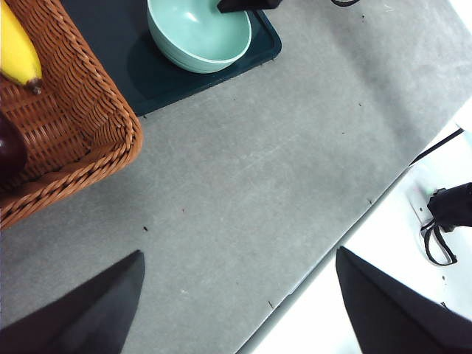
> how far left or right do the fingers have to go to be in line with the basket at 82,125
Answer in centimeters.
left by 15.2 centimeters
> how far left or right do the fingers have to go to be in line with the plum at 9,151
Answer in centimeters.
left by 17.4 centimeters
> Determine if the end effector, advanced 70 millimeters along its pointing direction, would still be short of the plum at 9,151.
yes
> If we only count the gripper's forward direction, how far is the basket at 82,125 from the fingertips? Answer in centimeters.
~21.1 centimeters
